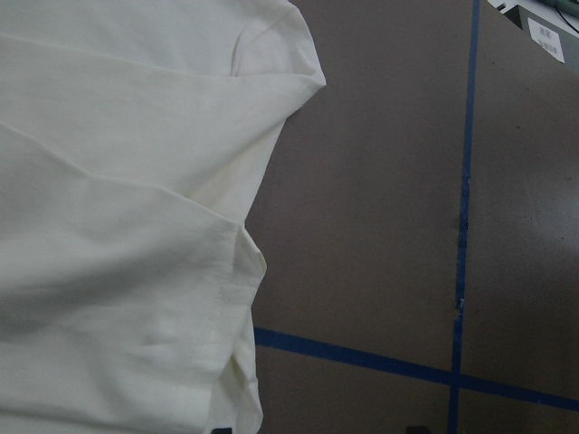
Question: From the camera's viewpoint, is the spot at pixel column 180, row 60 closer in than the spot at pixel column 565, row 259?
Answer: yes

Question: What's the distance to the spot at pixel column 1, row 369 from the camera position?
Answer: I'd estimate 18.0 cm.

Question: How far are the spot at pixel column 180, row 60 and the spot at pixel column 553, row 94 from each other?
Answer: About 45.0 cm, straight-line.

Question: How far back from the lens is the spot at pixel column 236, row 235?
Answer: Approximately 24.0 cm.

Question: Kindly provide the distance between the spot at pixel column 354, row 288 and the spot at pixel column 565, row 259.
Answer: 28.5 cm

